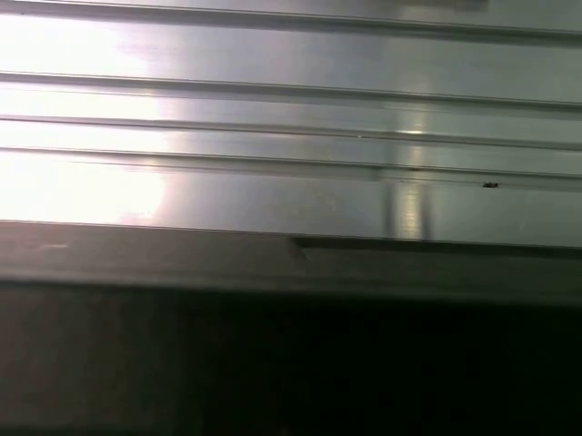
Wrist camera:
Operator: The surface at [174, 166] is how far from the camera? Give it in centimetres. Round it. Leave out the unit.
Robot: 20
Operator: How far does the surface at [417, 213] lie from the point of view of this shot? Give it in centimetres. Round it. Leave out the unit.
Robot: 21
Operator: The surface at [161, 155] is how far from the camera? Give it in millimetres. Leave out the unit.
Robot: 203
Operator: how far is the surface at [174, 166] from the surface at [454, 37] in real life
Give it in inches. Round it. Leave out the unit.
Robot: 7
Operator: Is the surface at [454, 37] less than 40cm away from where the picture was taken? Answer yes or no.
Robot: Yes.
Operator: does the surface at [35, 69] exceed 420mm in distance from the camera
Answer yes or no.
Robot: No.
